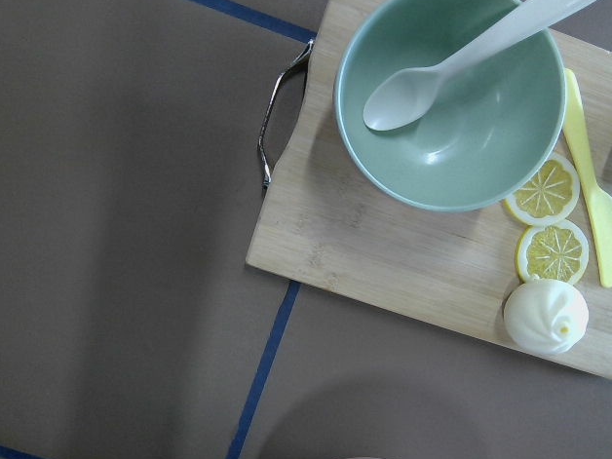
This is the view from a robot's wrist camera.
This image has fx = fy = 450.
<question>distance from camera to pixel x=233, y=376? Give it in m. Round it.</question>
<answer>~0.36 m.</answer>
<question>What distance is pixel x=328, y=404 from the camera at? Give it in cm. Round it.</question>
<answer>~37 cm.</answer>
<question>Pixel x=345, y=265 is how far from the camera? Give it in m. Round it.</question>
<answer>~0.35 m.</answer>
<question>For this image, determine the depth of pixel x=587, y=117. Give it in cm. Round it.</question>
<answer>~34 cm.</answer>
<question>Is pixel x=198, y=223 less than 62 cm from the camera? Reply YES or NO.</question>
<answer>YES.</answer>
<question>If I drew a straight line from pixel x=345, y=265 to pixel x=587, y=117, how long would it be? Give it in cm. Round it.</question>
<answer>~22 cm.</answer>
